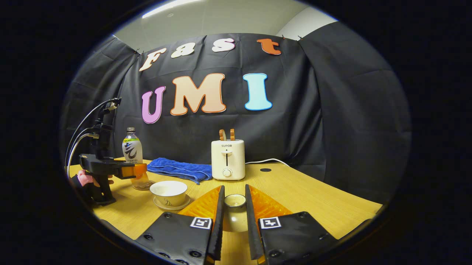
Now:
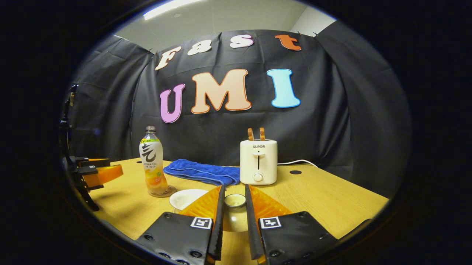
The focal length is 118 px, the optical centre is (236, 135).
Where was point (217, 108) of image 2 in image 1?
[194, 110]
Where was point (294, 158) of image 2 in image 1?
[265, 157]
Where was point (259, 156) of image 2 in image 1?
[226, 154]
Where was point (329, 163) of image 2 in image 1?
[301, 162]
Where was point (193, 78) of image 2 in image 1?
[173, 81]
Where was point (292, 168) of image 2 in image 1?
[263, 166]
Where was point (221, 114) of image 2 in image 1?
[198, 116]
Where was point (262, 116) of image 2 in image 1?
[235, 118]
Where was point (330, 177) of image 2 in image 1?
[298, 174]
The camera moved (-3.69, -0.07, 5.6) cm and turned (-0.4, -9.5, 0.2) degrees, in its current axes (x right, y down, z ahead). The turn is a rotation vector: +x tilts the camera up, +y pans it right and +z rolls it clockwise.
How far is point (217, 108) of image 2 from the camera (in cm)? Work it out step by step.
Match in image 1: (194, 110)
Lens distortion: too large to triangulate
Depth by eye ≈ 72.5 cm
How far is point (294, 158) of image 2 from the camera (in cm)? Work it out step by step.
Match in image 1: (265, 157)
Lens distortion: too large to triangulate
Depth by eye ≈ 62.5 cm
